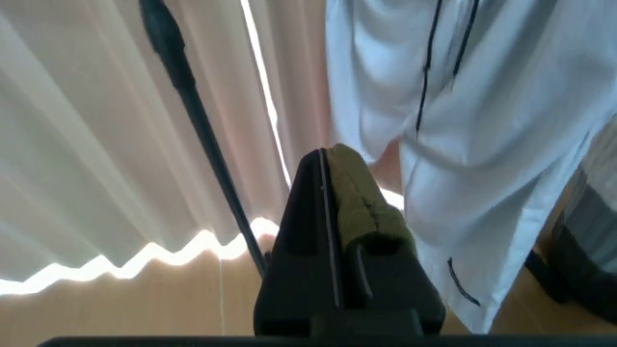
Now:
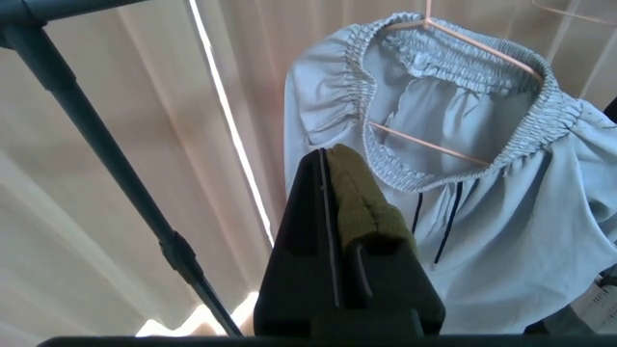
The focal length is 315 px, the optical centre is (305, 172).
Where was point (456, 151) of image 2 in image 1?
out of view
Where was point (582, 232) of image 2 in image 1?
out of view
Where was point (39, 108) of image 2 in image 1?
out of view
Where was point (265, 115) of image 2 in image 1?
out of view
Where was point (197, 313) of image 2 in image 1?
[198, 238]
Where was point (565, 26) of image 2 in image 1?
out of view
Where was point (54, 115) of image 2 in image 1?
out of view
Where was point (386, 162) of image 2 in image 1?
out of view
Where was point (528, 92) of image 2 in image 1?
out of view
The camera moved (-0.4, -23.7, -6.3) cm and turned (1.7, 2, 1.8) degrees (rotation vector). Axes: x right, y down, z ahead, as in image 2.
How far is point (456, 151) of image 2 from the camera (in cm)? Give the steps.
Same point in image 1: out of view, so can't triangulate
Estimated depth ~ 33.9 cm
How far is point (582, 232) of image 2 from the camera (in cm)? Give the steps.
Same point in image 1: out of view, so can't triangulate
Estimated depth ~ 27.1 cm
